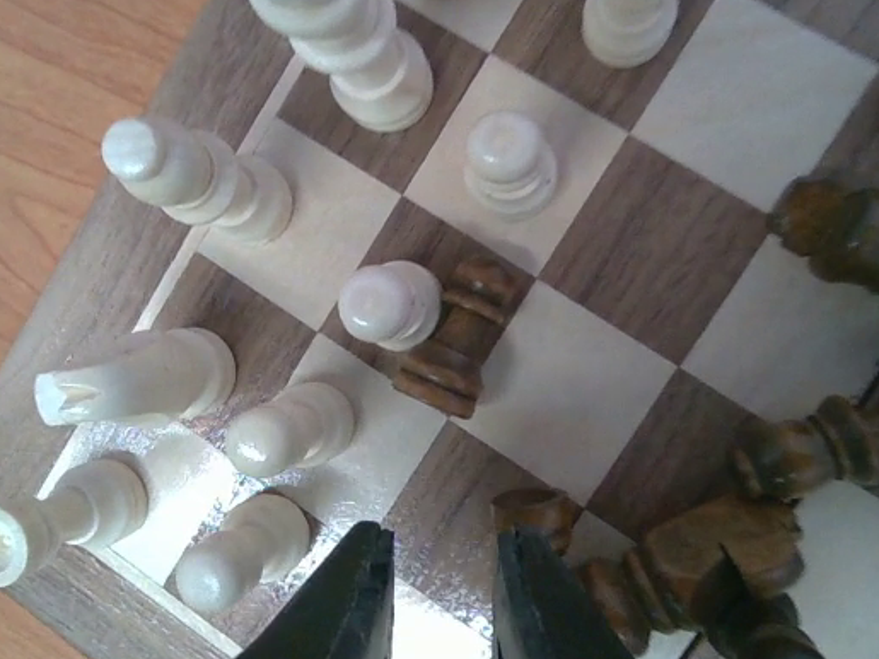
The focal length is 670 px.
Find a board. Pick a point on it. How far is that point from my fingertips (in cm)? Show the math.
Where the fingertips would meet: at (451, 550), depth ≈ 9.6 cm
Board: at (668, 321), depth ≈ 11.8 cm
Ahead = object depth − fingertip depth = 11.8 − 9.6 = 2.2 cm
Right of the fingertips ≈ 3.9 cm
Down from the fingertips ≈ -3.3 cm
Straight-line distance = √(ahead² + right² + down²) = √(2.2² + 3.9² + (-3.3)²) = 5.6 cm
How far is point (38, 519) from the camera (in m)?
0.109
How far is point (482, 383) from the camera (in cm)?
11.7
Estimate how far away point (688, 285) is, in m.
0.118
